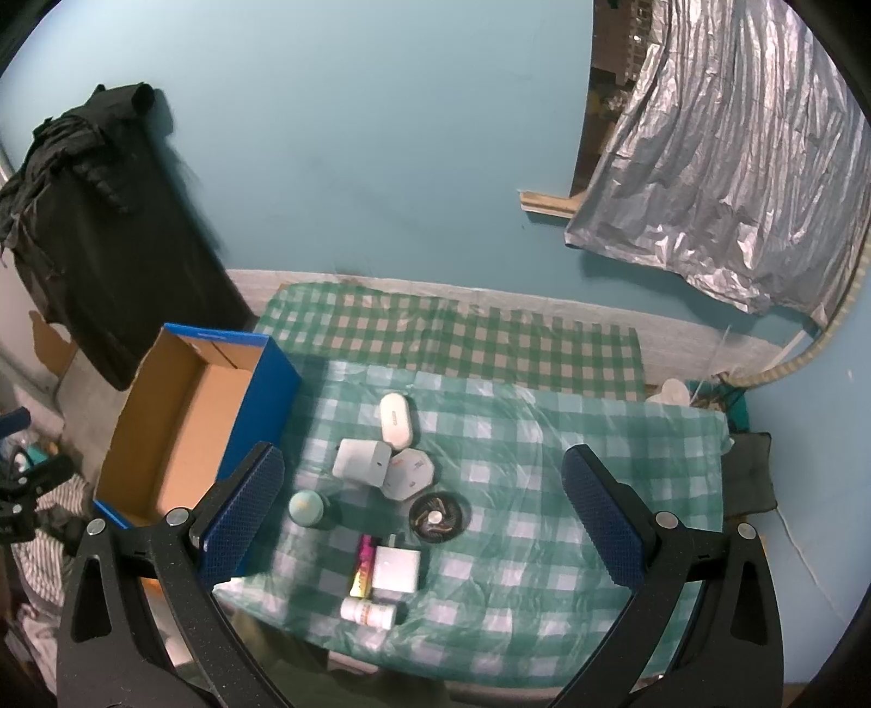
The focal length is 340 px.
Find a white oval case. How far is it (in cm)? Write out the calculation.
Position in the image: (396, 418)
Edge pixels: (392, 392), (400, 450)
Apparent size = sqrt((400 - 392)^2 + (450 - 392)^2) = 59 px
Physical size ≈ 7.4 cm
Distance from the camera = focal length * physical size / apparent size = 340 * 7.4 / 59 = 42.6 cm
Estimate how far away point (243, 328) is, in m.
1.24
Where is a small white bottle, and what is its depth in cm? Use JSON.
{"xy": [368, 613], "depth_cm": 27.1}
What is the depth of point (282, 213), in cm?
81.7
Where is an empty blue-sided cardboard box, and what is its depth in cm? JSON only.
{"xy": [180, 431], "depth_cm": 43.1}
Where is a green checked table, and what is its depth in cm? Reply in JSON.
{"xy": [545, 490], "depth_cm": 35.9}
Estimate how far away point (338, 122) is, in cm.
56.6
